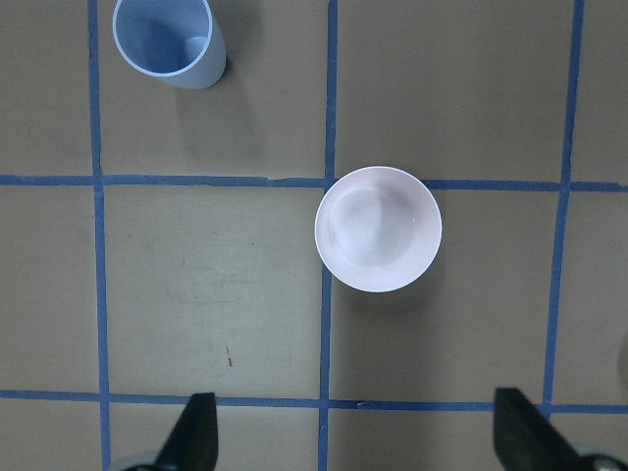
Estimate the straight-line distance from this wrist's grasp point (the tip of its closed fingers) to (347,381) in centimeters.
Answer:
34.7

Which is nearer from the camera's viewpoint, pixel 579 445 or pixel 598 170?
pixel 598 170

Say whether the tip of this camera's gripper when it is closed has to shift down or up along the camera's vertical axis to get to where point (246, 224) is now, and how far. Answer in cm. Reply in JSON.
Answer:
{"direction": "up", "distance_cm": 7.1}

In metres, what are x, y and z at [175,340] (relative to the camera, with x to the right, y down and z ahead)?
(-0.153, 0.111, 0.492)

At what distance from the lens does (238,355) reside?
0.492 m

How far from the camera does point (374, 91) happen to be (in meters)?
0.458

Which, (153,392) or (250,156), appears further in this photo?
(153,392)

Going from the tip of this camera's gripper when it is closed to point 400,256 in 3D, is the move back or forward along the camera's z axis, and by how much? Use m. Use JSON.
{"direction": "forward", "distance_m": 0.310}

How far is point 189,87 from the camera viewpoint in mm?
427

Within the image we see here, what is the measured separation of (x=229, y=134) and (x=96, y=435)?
36.3 centimetres

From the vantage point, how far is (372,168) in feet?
1.388

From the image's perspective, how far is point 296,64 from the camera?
0.457 meters

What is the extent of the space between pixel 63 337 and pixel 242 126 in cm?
30.0

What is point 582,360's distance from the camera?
1.590ft

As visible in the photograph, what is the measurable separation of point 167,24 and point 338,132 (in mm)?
191

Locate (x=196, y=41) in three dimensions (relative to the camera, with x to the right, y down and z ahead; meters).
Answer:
(-0.121, -0.198, 0.459)

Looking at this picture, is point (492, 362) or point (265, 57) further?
point (492, 362)

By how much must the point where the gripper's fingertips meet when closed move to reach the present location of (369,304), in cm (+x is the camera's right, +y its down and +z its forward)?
(4.4, 1.4, 32.3)

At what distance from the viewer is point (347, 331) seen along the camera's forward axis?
0.487m

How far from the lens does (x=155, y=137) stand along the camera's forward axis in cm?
46.9

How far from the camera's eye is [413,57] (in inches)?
17.85

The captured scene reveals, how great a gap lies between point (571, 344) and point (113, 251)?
1.629ft

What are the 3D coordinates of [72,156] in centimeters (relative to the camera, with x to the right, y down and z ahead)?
(-25.4, -8.4, 47.2)

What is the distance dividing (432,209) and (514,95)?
147 millimetres

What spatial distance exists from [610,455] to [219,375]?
0.438m
